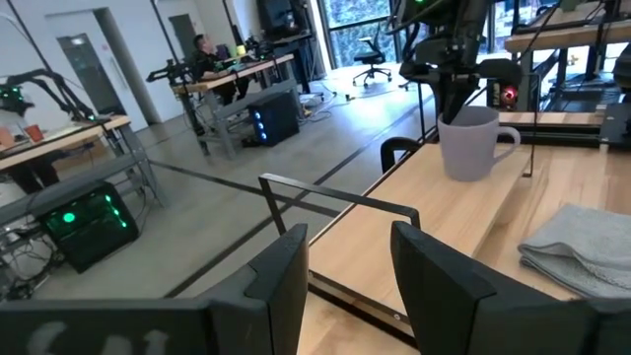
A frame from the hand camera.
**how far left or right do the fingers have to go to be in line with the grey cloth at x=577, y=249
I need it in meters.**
Right: 0.285 meters

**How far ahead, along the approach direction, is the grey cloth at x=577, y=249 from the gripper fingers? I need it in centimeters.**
About 21.8 centimeters

